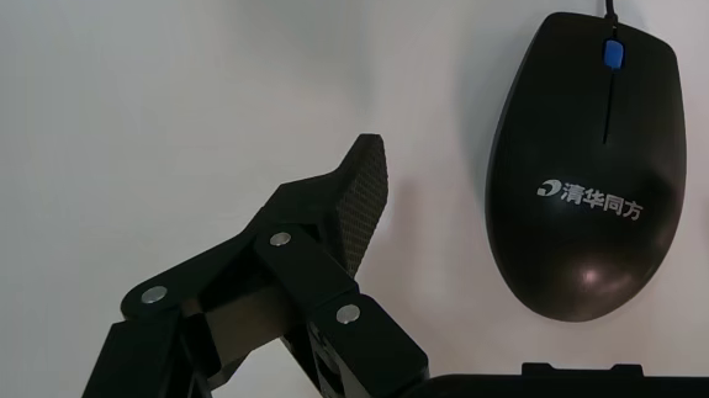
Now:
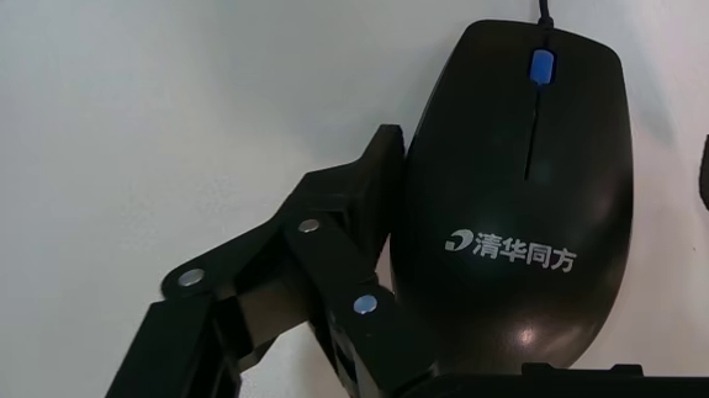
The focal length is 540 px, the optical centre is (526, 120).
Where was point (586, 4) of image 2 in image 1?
[643, 6]
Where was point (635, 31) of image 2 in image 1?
[686, 32]
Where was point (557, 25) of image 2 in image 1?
[622, 21]
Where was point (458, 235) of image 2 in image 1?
[548, 184]
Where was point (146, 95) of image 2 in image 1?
[275, 56]
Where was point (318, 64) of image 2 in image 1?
[417, 40]
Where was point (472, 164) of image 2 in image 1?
[559, 129]
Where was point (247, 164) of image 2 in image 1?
[358, 119]
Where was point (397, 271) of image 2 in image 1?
[492, 212]
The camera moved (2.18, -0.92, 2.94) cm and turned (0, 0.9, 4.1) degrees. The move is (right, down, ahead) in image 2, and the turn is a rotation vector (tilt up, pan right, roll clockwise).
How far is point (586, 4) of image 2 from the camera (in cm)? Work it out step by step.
Same point in image 1: (643, 6)
Lens distortion: small
With the camera's turn undone = (643, 6) rotated by (0, -0.9, -4.1) degrees = (626, -1)
Shift in x = 626 - 586 = 40 px
Pixels from centre = 626 - 526 = 100 px
Depth = (focal length × move right - pixels from centre × move ahead) / shift = (540 × 2.18 - 100 × 2.94) / 40 = (1177.2 - 294) / 40 = 883.2 / 40 = 22.1 cm
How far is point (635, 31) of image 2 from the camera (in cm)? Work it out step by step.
Same point in image 1: (686, 32)
Lens distortion: small
With the camera's turn undone = (686, 32) rotated by (0, -0.9, -4.1) degrees = (670, 22)
Shift in x = 670 - 635 = 35 px
Pixels from centre = 670 - 526 = 144 px
Depth = (focal length × move right - pixels from centre × move ahead) / shift = (540 × 2.18 - 144 × 2.94) / 35 = (1177.2 - 423.36) / 35 = 753.84 / 35 = 21.5 cm
